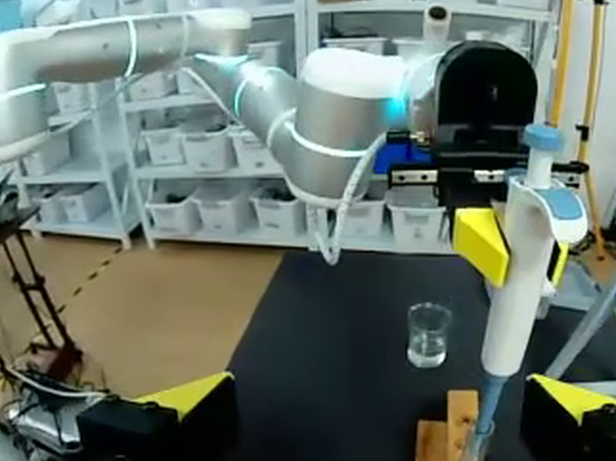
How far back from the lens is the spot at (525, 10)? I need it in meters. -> 1.411
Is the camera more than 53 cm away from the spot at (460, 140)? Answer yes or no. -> No
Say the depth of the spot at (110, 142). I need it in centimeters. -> 274.7
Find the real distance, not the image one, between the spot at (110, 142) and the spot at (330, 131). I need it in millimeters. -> 2860
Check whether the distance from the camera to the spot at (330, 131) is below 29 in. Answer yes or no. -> Yes
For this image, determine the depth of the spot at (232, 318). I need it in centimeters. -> 192.5
